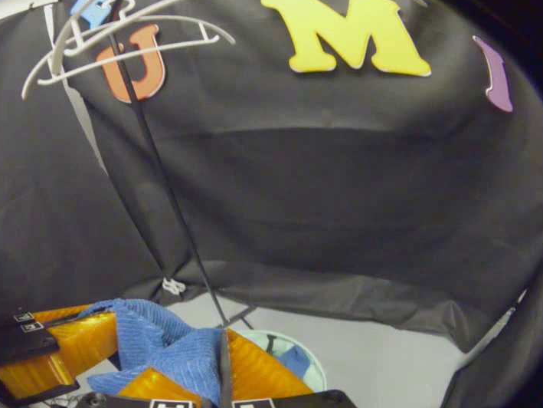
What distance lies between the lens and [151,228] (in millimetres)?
950

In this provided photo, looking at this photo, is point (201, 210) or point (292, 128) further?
point (201, 210)

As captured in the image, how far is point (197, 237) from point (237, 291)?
0.342m

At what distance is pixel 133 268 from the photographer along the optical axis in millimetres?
939

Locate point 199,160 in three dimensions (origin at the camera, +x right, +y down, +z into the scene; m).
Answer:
(-0.229, -0.166, 0.771)

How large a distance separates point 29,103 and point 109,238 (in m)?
0.739

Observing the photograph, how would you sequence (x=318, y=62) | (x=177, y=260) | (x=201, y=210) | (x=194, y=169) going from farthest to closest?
(x=177, y=260)
(x=201, y=210)
(x=194, y=169)
(x=318, y=62)

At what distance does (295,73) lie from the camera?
54.0cm

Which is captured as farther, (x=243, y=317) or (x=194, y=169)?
(x=243, y=317)

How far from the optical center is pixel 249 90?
60.1cm

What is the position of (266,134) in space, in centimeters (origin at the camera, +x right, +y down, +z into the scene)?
(-0.7, -22.0, 66.5)

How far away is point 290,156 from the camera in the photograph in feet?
2.247

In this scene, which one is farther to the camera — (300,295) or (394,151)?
(300,295)

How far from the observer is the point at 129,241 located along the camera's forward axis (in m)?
0.915

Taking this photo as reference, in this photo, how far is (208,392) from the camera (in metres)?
0.064

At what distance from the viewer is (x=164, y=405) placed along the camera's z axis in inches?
1.81

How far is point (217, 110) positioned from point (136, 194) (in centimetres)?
54.2

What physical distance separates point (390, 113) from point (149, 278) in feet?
3.908

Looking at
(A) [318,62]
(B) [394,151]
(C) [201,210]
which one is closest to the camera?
(A) [318,62]

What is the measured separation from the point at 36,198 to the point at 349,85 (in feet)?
3.491

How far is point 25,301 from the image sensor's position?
24.54 inches

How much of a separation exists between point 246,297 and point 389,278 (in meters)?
0.665

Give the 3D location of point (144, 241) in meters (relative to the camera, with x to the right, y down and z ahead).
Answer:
(-0.564, 0.184, 0.974)
